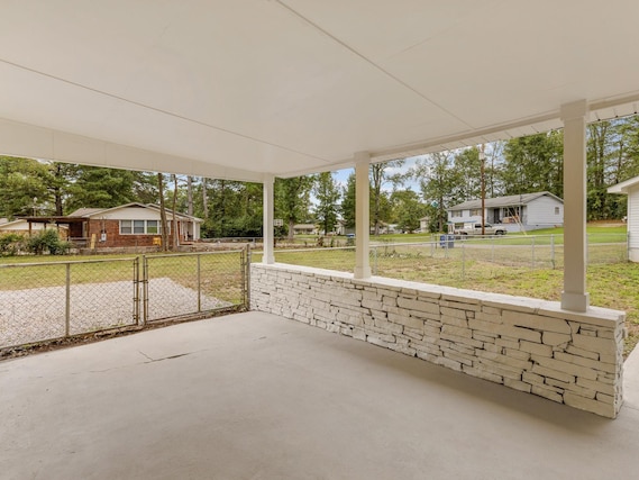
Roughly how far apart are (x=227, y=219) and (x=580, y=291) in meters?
16.6

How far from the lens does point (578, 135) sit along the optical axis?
229 cm

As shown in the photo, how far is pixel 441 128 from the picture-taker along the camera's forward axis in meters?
3.03

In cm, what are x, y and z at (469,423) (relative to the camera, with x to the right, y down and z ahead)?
(106, 129, 207)

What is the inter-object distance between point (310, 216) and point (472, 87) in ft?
45.6

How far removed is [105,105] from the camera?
2.65 m

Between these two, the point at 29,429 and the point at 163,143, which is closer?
the point at 29,429

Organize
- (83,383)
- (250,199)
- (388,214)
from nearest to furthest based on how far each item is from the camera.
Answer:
1. (83,383)
2. (388,214)
3. (250,199)

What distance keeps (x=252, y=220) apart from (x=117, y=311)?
11129 mm

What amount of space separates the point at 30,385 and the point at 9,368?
70 centimetres

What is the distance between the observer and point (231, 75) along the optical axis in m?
2.08

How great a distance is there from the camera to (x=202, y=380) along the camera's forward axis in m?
2.83

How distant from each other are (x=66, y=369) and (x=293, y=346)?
2304 mm

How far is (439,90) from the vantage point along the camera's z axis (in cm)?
219

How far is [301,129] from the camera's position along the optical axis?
125 inches

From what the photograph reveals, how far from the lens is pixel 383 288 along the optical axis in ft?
11.7

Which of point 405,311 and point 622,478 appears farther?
point 405,311

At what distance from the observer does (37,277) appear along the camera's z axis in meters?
7.85

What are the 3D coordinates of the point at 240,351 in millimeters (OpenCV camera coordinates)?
(-904, 1290, 3533)

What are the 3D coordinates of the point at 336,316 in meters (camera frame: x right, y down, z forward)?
(0.24, 1.06, 4.16)

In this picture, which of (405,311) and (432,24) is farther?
(405,311)

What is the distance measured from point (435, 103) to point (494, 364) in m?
2.35

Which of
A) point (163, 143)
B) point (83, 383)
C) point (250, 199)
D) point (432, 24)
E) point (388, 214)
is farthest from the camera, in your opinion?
point (250, 199)
